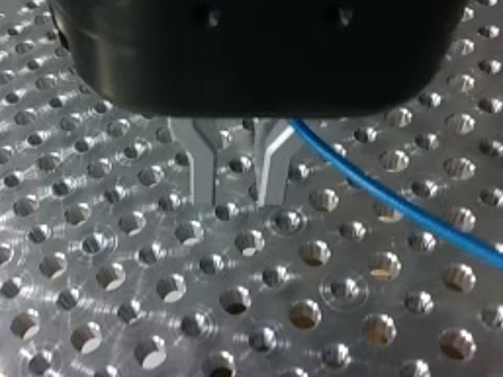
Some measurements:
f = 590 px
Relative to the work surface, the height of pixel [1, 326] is 0 millimeters.
